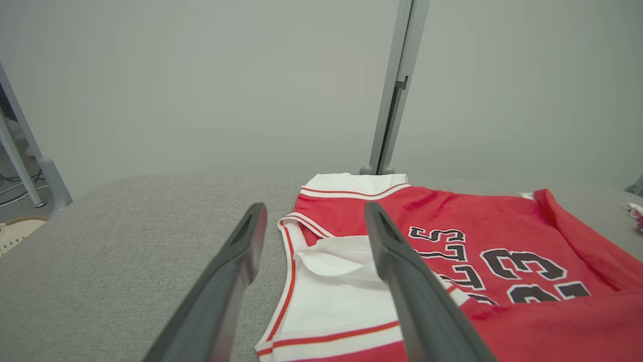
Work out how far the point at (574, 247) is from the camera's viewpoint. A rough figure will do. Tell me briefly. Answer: 0.27 metres or so.
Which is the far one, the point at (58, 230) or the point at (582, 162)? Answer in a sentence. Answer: The point at (582, 162) is farther.
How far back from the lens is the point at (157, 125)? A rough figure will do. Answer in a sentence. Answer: Its depth is about 0.68 metres.
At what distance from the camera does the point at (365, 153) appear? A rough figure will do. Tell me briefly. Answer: Approximately 0.77 metres.
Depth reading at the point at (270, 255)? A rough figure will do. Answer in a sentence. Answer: The camera is 0.25 metres from the point at (270, 255).
